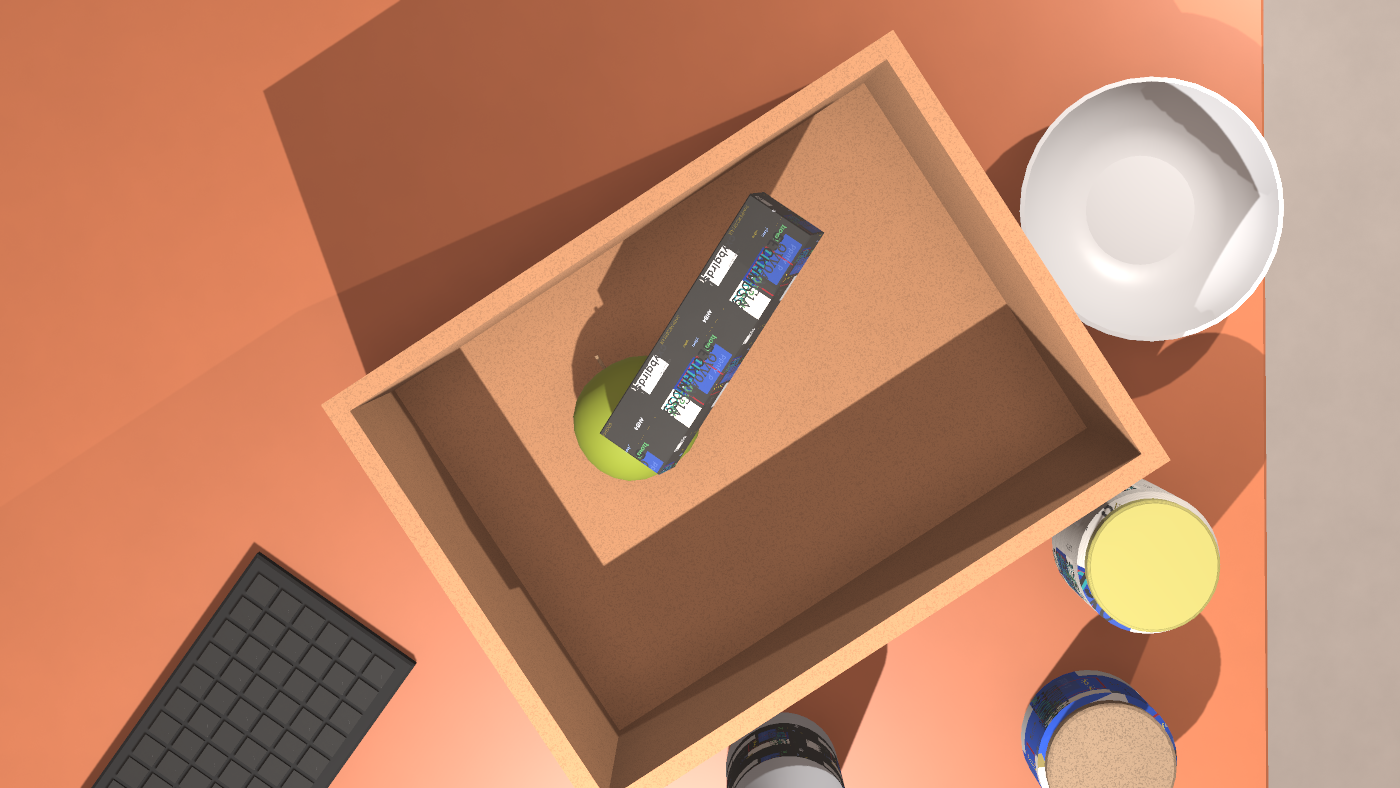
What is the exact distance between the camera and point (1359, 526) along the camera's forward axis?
265.9 cm

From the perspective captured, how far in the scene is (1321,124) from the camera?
2635 mm

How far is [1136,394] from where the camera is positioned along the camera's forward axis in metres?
1.726

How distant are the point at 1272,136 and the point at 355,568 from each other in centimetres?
127.7

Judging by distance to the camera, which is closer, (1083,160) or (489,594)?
(489,594)

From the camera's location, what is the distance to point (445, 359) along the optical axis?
67.83 inches

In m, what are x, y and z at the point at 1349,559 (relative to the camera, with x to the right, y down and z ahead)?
(0.673, 0.171, 2.661)

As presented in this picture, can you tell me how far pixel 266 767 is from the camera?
1.725 m

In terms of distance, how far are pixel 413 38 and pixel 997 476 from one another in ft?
1.603

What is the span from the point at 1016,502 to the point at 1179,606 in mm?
119

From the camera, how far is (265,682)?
5.649 ft

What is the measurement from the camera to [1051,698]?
168.9cm

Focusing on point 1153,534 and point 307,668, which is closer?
point 1153,534

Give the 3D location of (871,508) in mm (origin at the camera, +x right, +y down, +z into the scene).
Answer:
(115, 77, 1728)

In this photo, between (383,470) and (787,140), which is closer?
(383,470)

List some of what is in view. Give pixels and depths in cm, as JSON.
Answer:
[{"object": "jar", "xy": [1141, 559], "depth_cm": 158.9}]

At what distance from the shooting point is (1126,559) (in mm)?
1589

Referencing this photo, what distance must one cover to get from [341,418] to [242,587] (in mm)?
261
